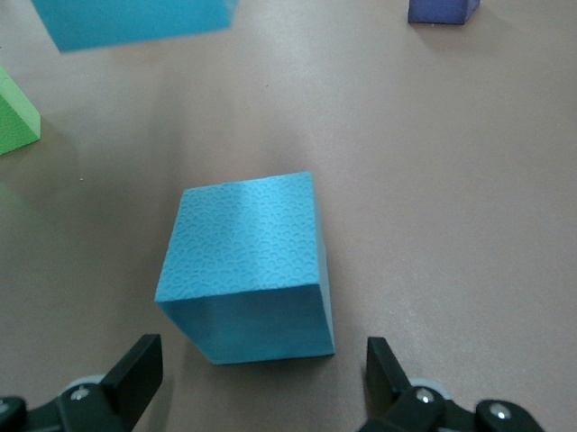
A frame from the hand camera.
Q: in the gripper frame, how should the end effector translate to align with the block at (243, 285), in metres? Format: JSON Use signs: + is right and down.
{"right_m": -0.006, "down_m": -0.040}
